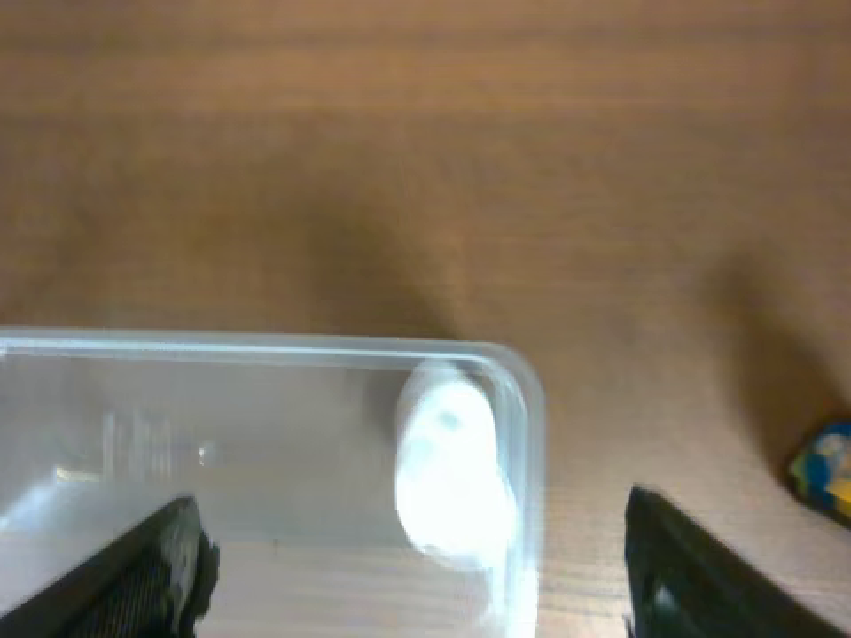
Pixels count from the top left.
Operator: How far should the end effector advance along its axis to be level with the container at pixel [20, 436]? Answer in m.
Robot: 0.195
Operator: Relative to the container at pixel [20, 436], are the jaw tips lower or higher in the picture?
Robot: lower
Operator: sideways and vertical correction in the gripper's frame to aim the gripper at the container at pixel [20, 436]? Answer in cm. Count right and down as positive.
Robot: [-21.4, 12.6]
